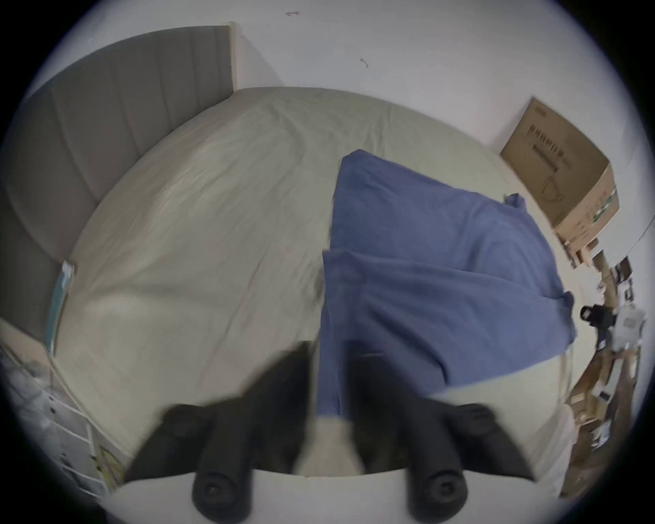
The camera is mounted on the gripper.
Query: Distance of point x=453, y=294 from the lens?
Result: Approximately 18.9 cm.
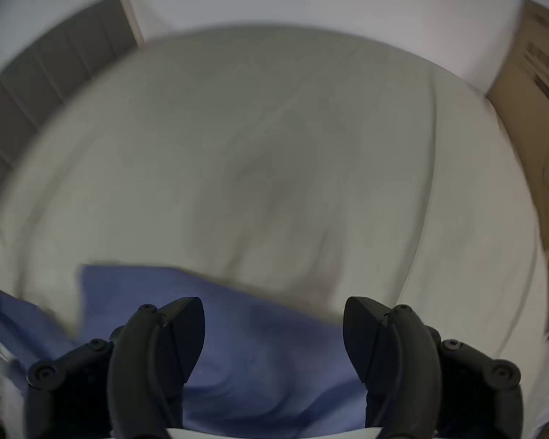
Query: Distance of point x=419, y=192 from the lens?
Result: Approximately 18.3 cm.
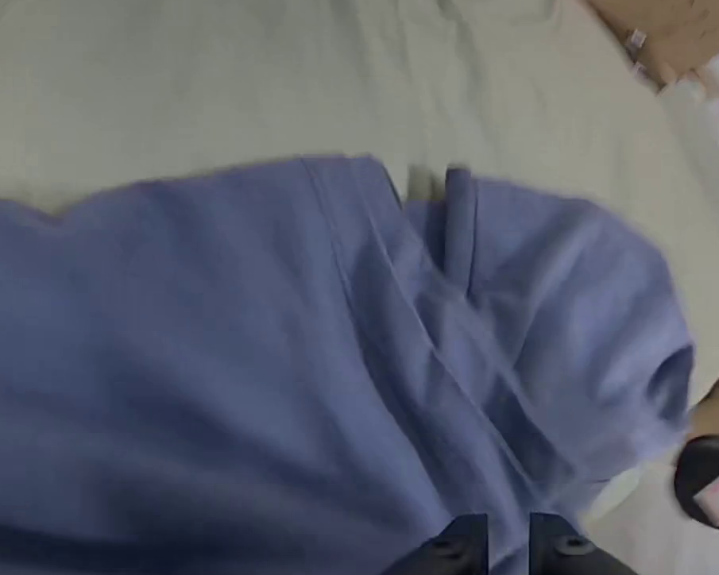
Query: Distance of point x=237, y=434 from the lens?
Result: Approximately 12.9 cm.
